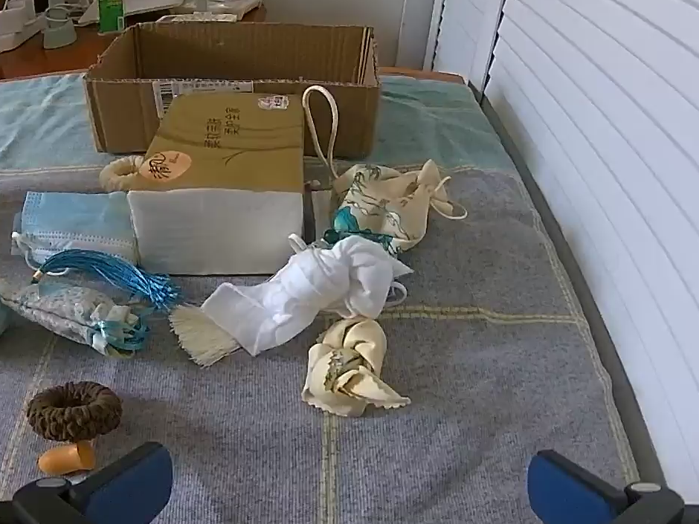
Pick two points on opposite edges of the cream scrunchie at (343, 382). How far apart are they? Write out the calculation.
Physical span ≈ 4.6 cm
Opposite edges: (338, 321), (359, 416)
Span in pixels = √((359 - 338)² + (416 - 321)²) = 97 px
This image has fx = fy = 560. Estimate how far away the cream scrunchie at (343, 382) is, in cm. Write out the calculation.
Depth = focal length · physical span / span in pixels = 560 · 4.6 / 97 = 26.6 cm
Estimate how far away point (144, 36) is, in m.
0.447
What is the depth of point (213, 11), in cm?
80.5
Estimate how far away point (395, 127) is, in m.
0.453
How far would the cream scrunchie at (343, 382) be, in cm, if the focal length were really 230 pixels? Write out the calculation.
Depth = focal length · physical span / span in pixels = 230 · 4.6 / 97 = 10.9 cm
